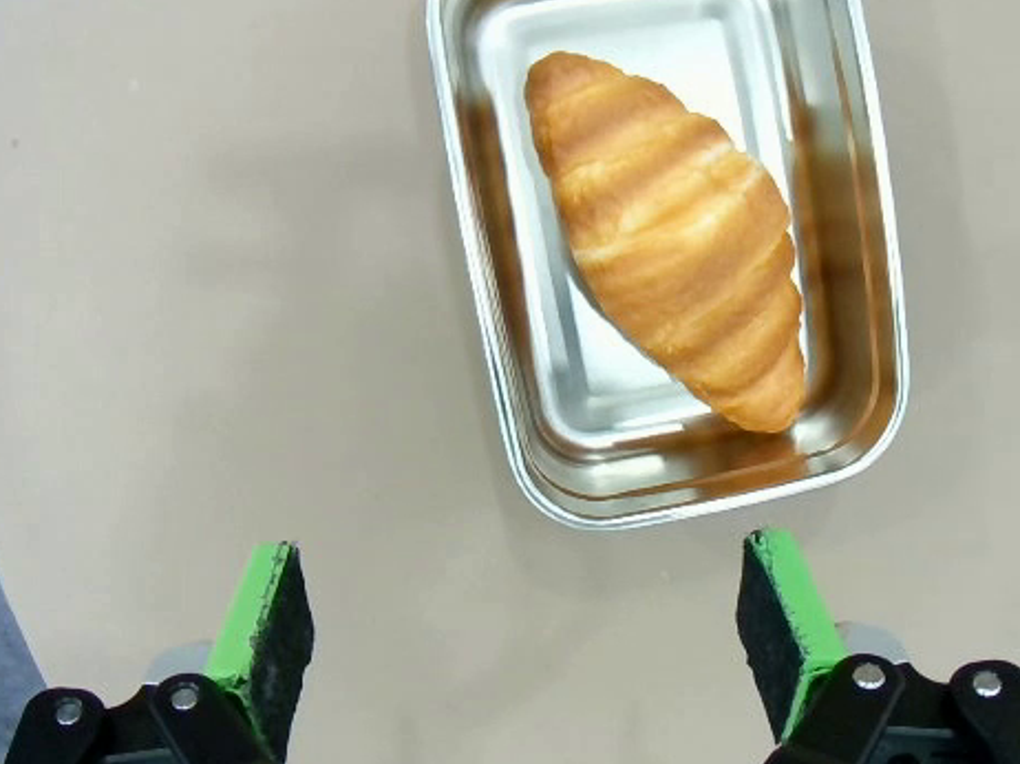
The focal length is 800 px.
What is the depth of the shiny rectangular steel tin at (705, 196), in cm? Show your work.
Actual size ~ 13.9 cm
Endpoints: (464, 237), (886, 166)
Apparent size = sqrt((886 - 464)**2 + (237 - 166)**2) = 428 px
Depth = focal length * actual size / apparent size = 800 * 13.9 / 428 = 26.0 cm
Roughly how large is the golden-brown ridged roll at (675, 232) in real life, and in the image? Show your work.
Actual size ~ 13.5 cm
Endpoints: (526, 83), (802, 359)
Apparent size = sqrt((802 - 526)**2 + (359 - 83)**2) = 390 px
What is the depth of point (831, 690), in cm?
9.0
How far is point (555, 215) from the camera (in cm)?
27.9
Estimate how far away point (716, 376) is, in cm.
26.4
